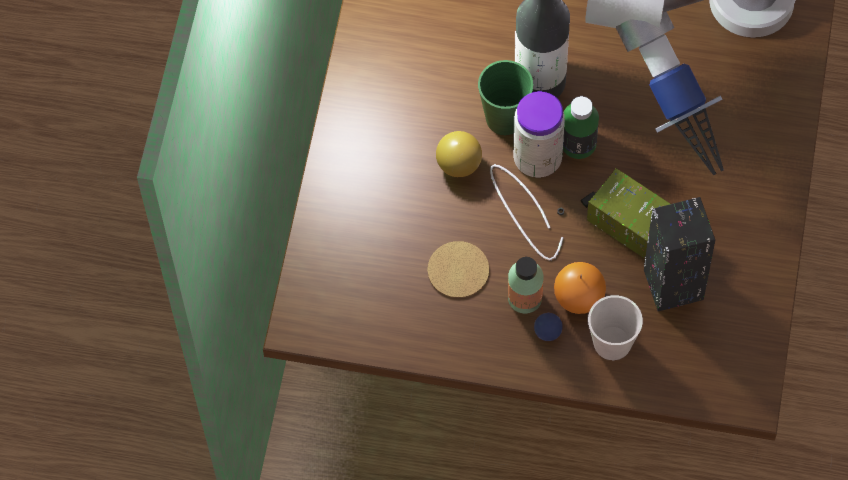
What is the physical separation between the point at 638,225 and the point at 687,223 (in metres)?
0.163

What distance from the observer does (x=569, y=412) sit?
4.517 metres

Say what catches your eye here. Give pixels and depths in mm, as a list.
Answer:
- box (624, 210): 3635 mm
- ball (548, 326): 3585 mm

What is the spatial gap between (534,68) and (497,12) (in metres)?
0.191

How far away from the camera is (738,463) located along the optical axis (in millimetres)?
4471

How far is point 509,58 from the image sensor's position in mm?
3813

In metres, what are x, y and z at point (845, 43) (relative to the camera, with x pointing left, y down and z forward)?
(-0.790, -0.368, 4.825)

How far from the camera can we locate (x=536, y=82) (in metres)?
3.724

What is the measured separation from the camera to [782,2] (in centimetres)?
380.5

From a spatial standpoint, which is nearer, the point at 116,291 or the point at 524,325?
the point at 524,325

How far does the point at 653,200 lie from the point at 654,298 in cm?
13.9

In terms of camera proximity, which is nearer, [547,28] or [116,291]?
[547,28]

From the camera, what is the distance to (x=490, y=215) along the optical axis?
370.3 cm

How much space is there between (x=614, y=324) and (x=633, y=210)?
0.538 ft

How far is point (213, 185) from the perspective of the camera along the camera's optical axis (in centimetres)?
357.8

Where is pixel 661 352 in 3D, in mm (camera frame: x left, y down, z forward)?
(-333, 158, 3607)

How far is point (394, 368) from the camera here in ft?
11.822
